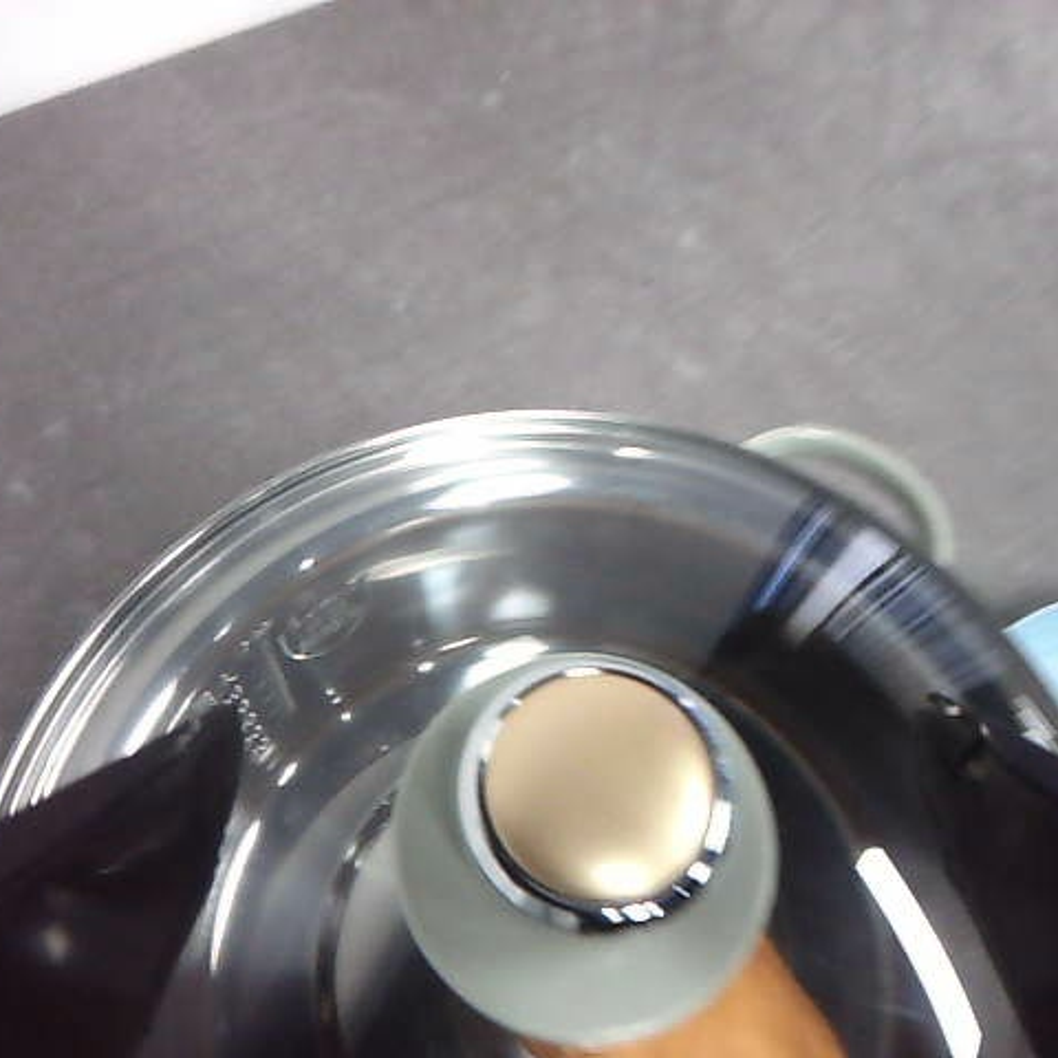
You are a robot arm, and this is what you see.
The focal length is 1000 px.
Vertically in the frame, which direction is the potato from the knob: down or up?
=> Down.
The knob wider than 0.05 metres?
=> Nope.
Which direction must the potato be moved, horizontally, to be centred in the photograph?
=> Left.
